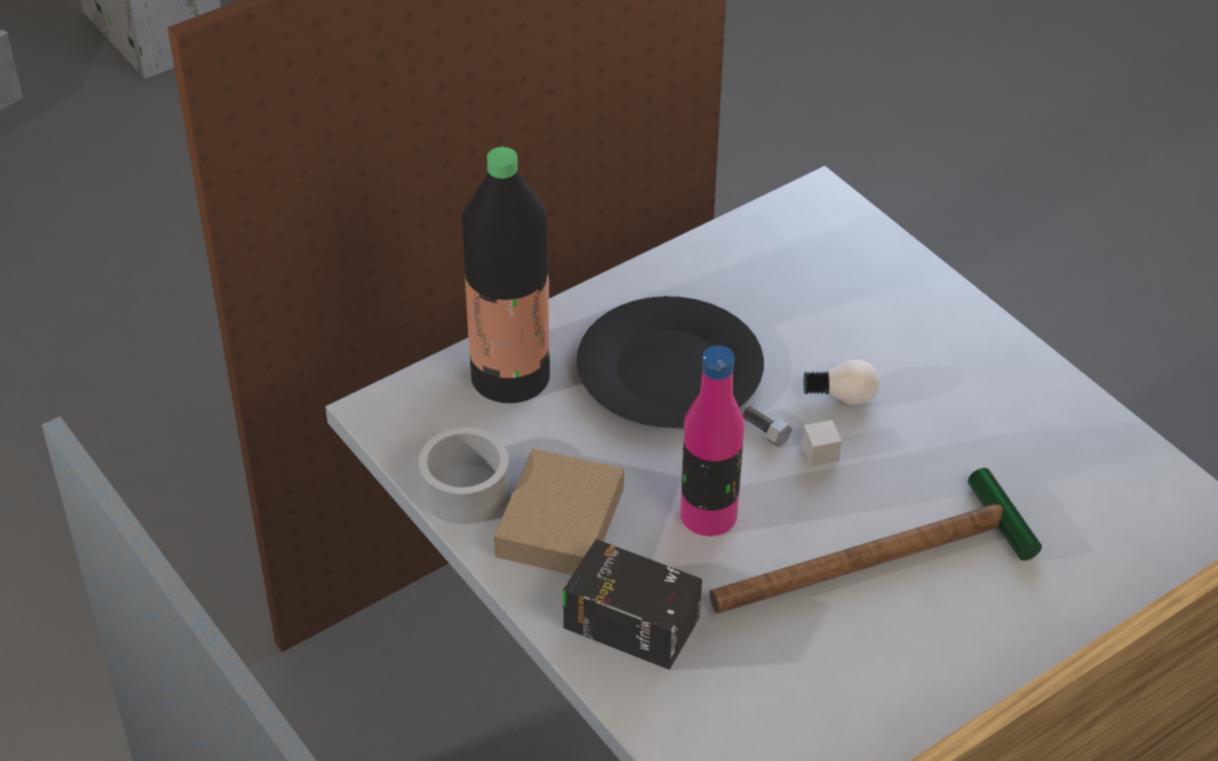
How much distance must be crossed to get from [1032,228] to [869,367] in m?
1.347

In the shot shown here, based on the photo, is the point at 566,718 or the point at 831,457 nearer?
the point at 831,457

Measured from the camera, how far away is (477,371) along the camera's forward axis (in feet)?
7.424

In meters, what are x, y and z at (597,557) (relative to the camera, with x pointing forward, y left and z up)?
(2.040, 0.012, -0.174)

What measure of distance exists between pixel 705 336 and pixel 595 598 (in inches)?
17.55

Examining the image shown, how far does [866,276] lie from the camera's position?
2424mm

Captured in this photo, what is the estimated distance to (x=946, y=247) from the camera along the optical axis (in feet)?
11.378

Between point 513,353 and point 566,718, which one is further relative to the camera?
point 566,718

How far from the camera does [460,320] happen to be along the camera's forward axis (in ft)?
8.768

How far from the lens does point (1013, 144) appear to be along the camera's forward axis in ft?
12.021

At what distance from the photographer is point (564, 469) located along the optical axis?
85.08 inches

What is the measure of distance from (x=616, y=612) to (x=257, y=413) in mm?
725

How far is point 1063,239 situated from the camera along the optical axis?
3485 mm

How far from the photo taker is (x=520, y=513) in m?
2.118

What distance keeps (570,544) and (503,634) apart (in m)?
0.829

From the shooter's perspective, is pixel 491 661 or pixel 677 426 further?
pixel 491 661

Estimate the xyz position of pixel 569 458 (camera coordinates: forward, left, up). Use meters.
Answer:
(2.173, 0.041, -0.081)
